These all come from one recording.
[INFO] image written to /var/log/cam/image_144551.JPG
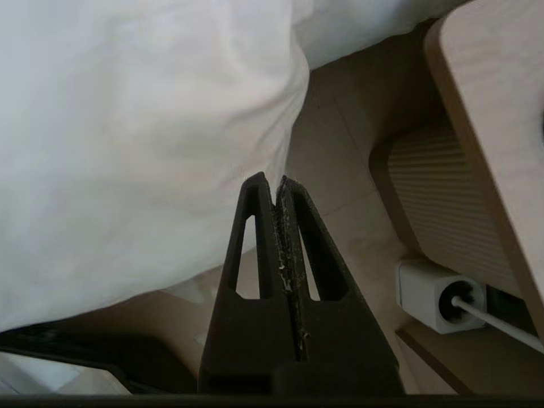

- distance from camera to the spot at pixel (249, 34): 159 millimeters
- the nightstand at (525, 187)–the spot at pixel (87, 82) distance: 280 millimeters
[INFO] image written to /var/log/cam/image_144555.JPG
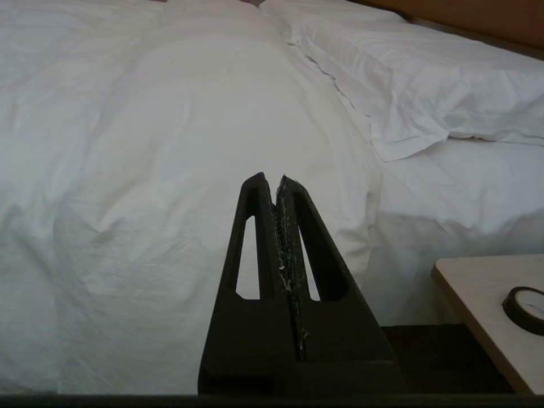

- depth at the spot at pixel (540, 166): 623 millimeters
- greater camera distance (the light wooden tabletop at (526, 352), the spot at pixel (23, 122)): the spot at pixel (23, 122)
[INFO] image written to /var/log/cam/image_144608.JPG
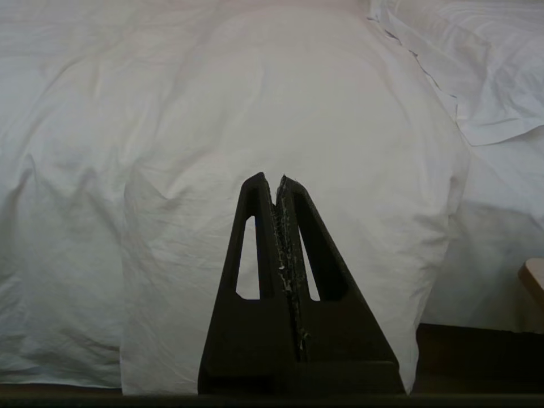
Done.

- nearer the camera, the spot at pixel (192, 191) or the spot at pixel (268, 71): the spot at pixel (192, 191)
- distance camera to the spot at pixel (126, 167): 445 millimeters
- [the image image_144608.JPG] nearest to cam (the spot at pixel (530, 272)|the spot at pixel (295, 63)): the spot at pixel (530, 272)
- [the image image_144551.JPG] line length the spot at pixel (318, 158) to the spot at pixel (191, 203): 589 millimeters
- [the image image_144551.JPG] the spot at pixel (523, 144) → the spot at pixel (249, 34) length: 209 millimeters
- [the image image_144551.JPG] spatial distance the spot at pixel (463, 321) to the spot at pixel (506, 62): 574 millimeters
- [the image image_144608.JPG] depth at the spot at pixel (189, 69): 534 millimeters
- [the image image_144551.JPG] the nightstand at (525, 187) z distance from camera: 263 millimeters
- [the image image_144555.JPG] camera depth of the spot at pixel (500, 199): 562 millimeters
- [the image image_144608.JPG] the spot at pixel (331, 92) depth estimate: 482 millimeters
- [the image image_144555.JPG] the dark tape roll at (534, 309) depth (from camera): 428 millimeters
